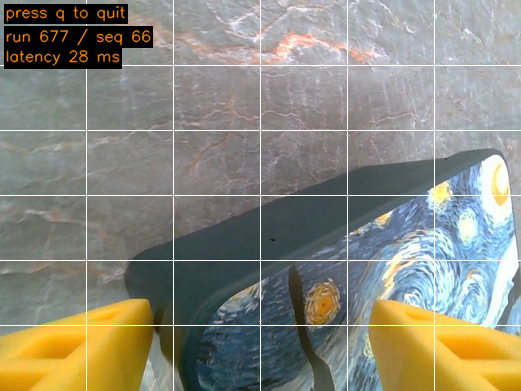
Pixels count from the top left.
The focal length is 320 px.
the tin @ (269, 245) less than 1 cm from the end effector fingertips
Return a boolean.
false
